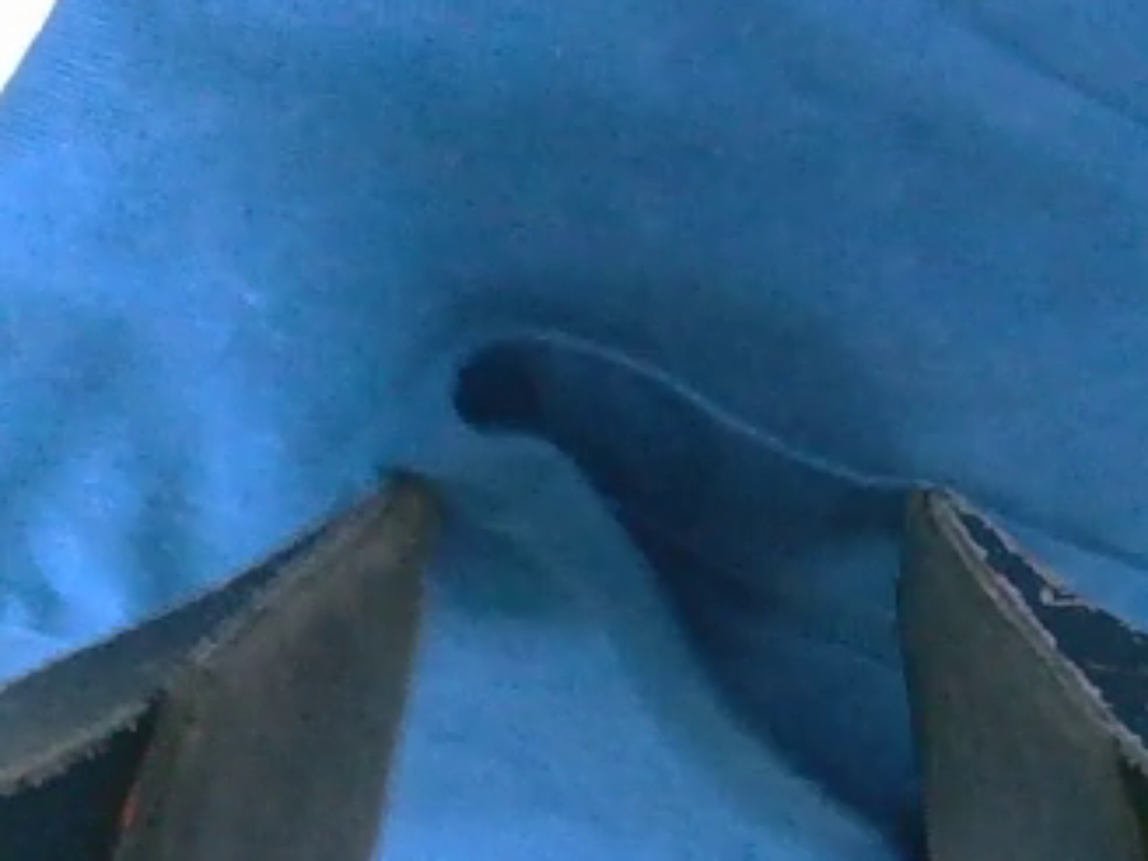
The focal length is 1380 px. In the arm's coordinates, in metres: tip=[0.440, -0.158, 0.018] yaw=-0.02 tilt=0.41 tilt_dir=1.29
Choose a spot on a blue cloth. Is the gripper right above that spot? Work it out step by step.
Blue cloth: at (1139, 26)
Where the gripper would land: (653, 498)
Error right in the picture ≈ 0.047 m
Error up in the picture ≈ 0.051 m
Picture right, in the arm's axes = (cos(yaw), sin(yaw)) = (cos(-0.02), sin(-0.02)) = (1.000, -0.020)
Picture up, in the arm's axes = (-sin(yaw), cos(yaw)) = (0.020, 1.000)
Move = error right * picture right + error up * picture up = 0.047 * (1.000, -0.020) + 0.051 * (0.020, 1.000) = (0.048, 0.050) m
Target = tip + move = (0.440, -0.158) + (0.048, 0.050) = (0.488, -0.108) m
Length of the move = sqrt(0.048^2 + 0.050^2) = 0.069 m
Lined up (within 0.02 m)? 0.069 >= 0.02, so no
